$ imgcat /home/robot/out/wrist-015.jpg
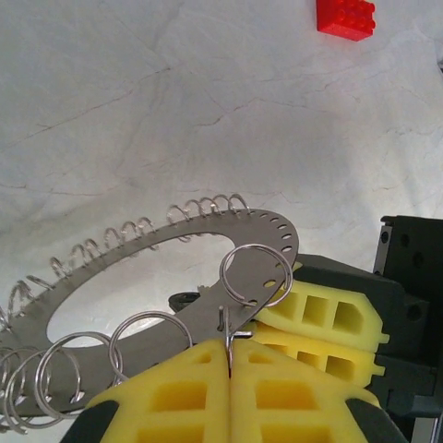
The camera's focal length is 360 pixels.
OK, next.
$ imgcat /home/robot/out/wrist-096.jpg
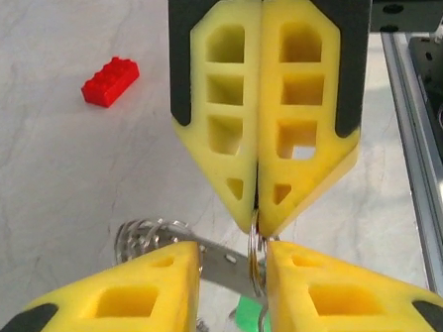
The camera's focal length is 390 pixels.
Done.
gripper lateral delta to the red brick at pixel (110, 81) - left by 12.8 centimetres
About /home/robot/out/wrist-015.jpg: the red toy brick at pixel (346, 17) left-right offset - right by 11.4 centimetres
